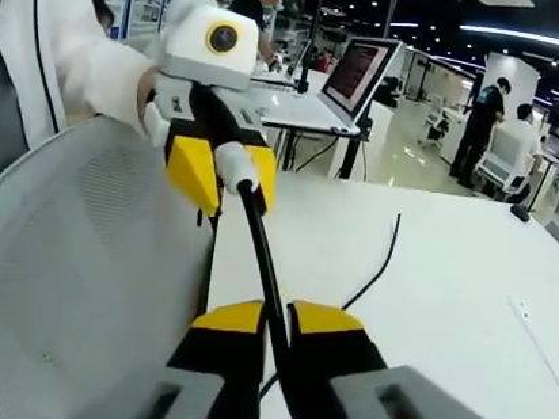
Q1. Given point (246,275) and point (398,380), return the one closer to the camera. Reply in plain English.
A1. Of point (246,275) and point (398,380), the shallower in depth is point (398,380).

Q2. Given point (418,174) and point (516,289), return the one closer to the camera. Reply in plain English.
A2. Of point (418,174) and point (516,289), the shallower in depth is point (516,289).

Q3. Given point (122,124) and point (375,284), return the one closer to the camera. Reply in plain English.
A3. Of point (122,124) and point (375,284), the shallower in depth is point (122,124).

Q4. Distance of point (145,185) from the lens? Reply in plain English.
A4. Looking through the camera, point (145,185) is about 31 cm away.

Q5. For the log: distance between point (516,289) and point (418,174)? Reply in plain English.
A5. A straight line from point (516,289) to point (418,174) would be 319 cm long.

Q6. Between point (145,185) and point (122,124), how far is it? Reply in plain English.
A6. Going straight from point (122,124) to point (145,185) covers 8 cm.

